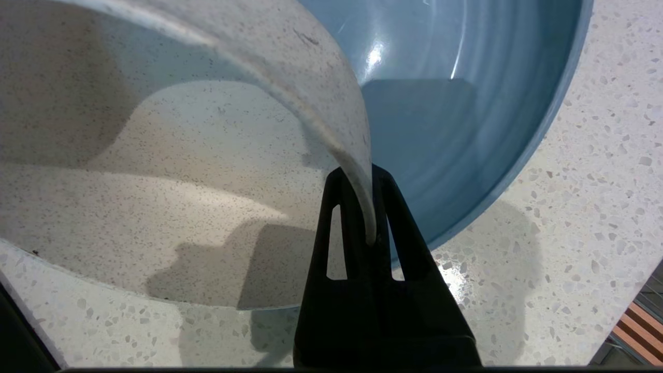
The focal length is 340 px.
Looking through the camera, point x=72, y=309 is about 15.4 centimeters away.
The camera depth at point x=575, y=153 is 15.9 centimeters.
Point x=491, y=282 sits 14.6 centimeters from the camera.
The stone countertop @ x=595, y=206 lies at roughly 15.2 centimeters from the camera.
The distance between the camera and point x=398, y=134 comes out to 15.9 centimeters.
The z-distance from the camera to point x=256, y=340 is 14.6 centimeters.
Relative to the camera, point x=531, y=195 sits at a depth of 15.6 centimeters.
The range from the camera to point x=443, y=263 is 15.0 centimeters.
